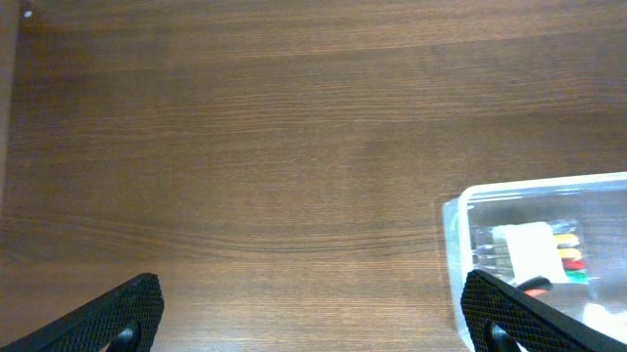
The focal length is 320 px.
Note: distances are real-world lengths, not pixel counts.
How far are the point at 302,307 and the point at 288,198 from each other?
0.458ft

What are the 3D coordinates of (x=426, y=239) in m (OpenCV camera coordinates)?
(0.138, 0.077, 0.393)

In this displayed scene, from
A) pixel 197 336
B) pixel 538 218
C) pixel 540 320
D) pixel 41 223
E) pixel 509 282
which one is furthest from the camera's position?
pixel 41 223

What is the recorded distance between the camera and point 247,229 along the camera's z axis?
42.1cm

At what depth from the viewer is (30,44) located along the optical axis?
505 mm

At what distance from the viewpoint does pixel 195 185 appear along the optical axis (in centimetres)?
43.9

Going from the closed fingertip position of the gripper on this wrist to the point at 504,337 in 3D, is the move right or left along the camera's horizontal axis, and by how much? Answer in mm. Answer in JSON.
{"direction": "right", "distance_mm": 50}

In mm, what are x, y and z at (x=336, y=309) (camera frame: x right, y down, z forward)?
(27, 165, 394)

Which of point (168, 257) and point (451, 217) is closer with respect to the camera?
point (451, 217)

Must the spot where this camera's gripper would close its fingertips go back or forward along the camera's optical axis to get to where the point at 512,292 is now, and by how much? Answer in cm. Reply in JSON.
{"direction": "back", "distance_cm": 2.0}

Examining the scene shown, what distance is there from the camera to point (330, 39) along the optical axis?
1.458ft

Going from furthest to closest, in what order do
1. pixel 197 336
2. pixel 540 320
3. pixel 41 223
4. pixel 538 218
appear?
pixel 41 223 → pixel 197 336 → pixel 538 218 → pixel 540 320

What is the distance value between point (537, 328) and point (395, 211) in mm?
342

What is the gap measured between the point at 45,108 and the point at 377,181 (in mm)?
515

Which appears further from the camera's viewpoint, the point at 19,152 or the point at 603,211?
the point at 19,152

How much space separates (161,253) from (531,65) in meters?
0.549

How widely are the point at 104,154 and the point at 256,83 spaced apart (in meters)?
0.247

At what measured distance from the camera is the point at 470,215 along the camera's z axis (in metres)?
0.390

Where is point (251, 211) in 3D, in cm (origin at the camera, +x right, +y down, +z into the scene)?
(-8.4, 4.6, 42.4)

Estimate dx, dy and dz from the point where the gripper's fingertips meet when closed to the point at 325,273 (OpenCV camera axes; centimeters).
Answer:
(1.5, 8.8, 30.6)

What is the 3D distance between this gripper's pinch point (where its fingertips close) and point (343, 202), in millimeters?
318

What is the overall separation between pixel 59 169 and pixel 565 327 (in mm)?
592

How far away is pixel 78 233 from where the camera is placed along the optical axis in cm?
45.0

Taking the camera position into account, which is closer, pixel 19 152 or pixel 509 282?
pixel 509 282

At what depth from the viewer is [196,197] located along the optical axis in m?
0.436

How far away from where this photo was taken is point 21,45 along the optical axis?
507 mm

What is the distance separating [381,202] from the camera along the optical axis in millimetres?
405
